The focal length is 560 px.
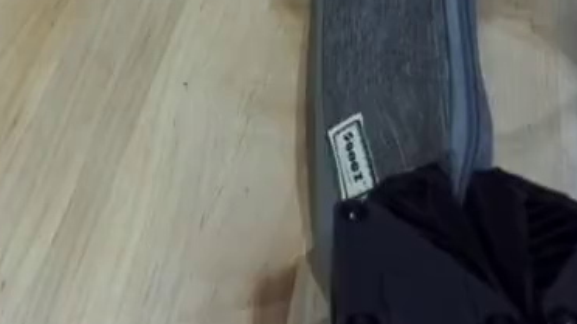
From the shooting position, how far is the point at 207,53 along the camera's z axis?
11.86 inches

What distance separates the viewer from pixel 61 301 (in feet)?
0.779

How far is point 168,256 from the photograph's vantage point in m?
0.252

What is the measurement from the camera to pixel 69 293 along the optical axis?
23.9 centimetres

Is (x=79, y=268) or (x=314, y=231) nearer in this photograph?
(x=79, y=268)

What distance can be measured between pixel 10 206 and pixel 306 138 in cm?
13.8

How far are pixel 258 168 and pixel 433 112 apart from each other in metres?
0.101

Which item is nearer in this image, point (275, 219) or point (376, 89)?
point (376, 89)

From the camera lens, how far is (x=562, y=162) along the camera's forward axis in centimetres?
31.2

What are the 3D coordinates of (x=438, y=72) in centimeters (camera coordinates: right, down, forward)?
(5.5, -3.3, 20.3)

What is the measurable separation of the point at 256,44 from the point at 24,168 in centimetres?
13.1

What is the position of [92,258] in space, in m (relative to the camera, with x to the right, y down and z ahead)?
(-0.083, 0.040, 0.247)

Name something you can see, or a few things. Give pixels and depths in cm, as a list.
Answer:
- bag [394, 22]: 23.6 cm

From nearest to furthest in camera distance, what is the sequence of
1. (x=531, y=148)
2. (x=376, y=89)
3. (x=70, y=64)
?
(x=376, y=89)
(x=70, y=64)
(x=531, y=148)

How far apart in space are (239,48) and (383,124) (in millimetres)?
113

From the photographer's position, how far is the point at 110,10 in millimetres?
302

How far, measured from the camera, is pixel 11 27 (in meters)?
0.287

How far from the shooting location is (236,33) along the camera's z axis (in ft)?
1.018
